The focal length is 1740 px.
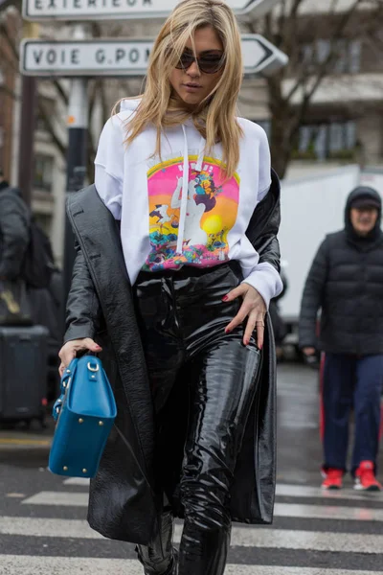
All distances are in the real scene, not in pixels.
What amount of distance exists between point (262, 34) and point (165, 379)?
2955cm

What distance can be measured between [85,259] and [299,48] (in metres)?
32.5

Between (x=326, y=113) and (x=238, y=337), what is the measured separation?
213ft

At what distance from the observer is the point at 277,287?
5.19 m

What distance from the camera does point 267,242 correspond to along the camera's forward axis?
17.4 ft

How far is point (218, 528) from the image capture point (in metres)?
4.60

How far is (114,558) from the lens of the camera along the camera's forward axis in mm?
7117

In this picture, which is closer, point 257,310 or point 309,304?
point 257,310

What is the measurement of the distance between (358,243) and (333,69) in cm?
3209

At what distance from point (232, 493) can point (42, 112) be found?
3349cm

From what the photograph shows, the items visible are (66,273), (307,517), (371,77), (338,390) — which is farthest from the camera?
(371,77)

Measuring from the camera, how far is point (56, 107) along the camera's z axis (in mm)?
69579

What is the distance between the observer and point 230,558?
7.32 metres

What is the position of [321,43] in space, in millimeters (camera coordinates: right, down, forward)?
(4062, -7629, 54345)

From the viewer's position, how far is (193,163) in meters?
5.10

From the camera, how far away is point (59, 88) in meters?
34.8

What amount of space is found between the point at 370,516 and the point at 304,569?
236 cm

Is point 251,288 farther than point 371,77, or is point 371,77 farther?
point 371,77

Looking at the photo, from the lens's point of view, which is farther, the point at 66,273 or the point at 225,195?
the point at 66,273

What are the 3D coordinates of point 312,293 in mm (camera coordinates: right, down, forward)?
(800, 41, 11468)

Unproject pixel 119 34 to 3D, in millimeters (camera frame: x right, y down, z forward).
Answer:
(-1470, -5131, 35302)

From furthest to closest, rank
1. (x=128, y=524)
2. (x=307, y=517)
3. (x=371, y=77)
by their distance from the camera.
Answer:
1. (x=371, y=77)
2. (x=307, y=517)
3. (x=128, y=524)

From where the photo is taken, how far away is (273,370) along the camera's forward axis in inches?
201
